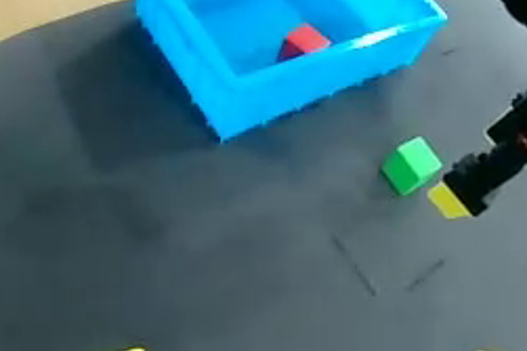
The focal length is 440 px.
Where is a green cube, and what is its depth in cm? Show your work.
Location: (410, 164)
Opposite edges: (389, 182), (431, 150)
Size in the image = √((431 − 389)² + (182 − 150)²) = 53 px
Physical size ≈ 4.1 cm
Distance = focal length × physical size ÷ size in the image = 440 × 4.1 ÷ 53 = 34.0 cm
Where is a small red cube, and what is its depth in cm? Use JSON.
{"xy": [303, 40], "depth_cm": 34.4}
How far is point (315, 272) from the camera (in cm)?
29.4
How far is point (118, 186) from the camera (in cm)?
28.2
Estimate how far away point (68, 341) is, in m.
0.228
